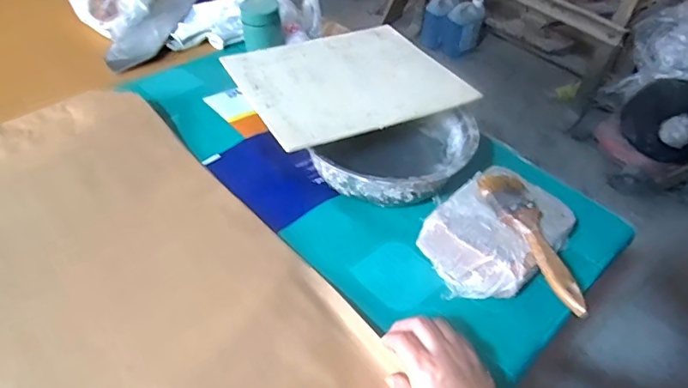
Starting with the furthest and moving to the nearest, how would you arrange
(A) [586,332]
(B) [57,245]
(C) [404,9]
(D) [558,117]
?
(C) [404,9] > (D) [558,117] > (A) [586,332] > (B) [57,245]

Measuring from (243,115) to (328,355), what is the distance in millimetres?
377

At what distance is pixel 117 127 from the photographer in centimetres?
63.1

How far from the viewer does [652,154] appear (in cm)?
164.5

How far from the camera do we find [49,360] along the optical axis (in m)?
0.435

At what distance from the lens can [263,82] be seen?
63.7 centimetres

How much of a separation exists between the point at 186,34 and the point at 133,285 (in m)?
0.511

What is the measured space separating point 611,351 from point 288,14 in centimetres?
106.5

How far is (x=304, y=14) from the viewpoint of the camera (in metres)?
0.879

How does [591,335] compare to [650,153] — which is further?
[650,153]

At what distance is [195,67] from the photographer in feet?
2.647

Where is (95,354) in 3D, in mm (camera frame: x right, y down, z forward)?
(-225, 146, 439)

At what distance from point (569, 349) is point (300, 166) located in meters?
0.875

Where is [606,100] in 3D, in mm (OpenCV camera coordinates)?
(1025, -363, 1891)

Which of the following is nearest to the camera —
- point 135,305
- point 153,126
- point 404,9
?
point 135,305

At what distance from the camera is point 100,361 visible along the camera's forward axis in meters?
0.435

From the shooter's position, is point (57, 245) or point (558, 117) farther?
point (558, 117)

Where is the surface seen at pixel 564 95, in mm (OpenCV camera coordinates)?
(896, -398, 1967)

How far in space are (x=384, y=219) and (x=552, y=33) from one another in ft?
6.566

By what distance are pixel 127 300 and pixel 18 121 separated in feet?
1.097

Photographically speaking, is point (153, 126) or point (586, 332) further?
point (586, 332)

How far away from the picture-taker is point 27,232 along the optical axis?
1.731ft

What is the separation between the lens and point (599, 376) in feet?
3.715
